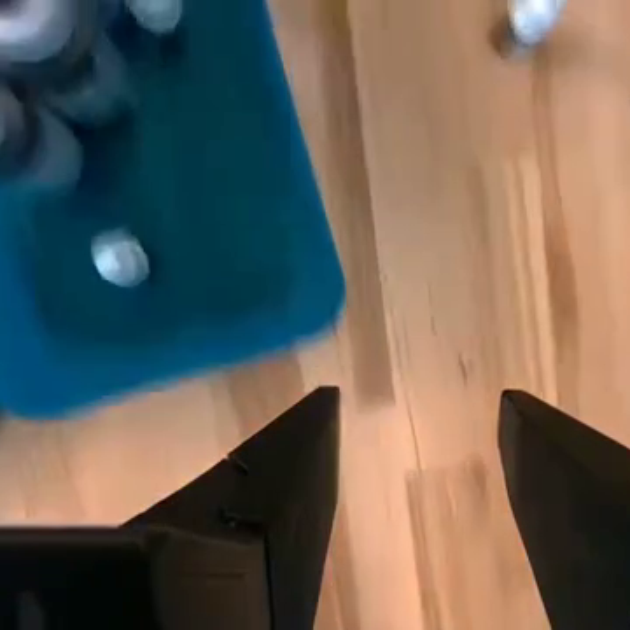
lateral offset of the teal box at pixel 167,263 from the gripper fingers? Give it in cm.
Answer:
10.6 cm to the left
